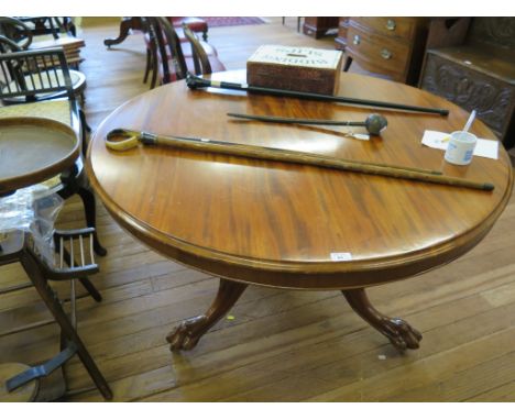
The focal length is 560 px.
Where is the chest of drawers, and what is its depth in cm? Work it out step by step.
Location: (389, 46)
Edge pixels: (347, 36), (423, 53)
Size in pixels = √((423 − 347)² + (53 − 36)²) = 78 px
Physical size ≈ 39.2 cm
Distance from the camera = focal length × physical size ÷ size in pixels = 560 × 39.2 ÷ 78 = 281.4 cm
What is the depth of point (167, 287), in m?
1.82
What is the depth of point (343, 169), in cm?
125.1
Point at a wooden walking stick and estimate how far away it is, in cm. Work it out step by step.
Location: (284, 155)
Edge pixels: (109, 135), (492, 185)
Size in pixels = √((492 − 109)² + (185 − 135)²) = 386 px
Physical size ≈ 88.0 cm
Distance from the camera = focal length × physical size ÷ size in pixels = 560 × 88.0 ÷ 386 = 127.7 cm
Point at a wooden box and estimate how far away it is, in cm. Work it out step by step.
Location: (295, 68)
Edge pixels: (247, 66), (340, 72)
Size in pixels = √((340 − 247)² + (72 − 66)²) = 93 px
Physical size ≈ 26.3 cm
Distance from the camera = focal length × physical size ÷ size in pixels = 560 × 26.3 ÷ 93 = 158.4 cm
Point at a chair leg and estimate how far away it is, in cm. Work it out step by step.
Location: (64, 321)
Edge pixels: (23, 252), (110, 398)
Size in pixels = √((110 − 23)² + (398 − 252)²) = 170 px
Physical size ≈ 39.3 cm
Distance from the camera = focal length × physical size ÷ size in pixels = 560 × 39.3 ÷ 170 = 129.5 cm
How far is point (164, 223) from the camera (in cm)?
110.1
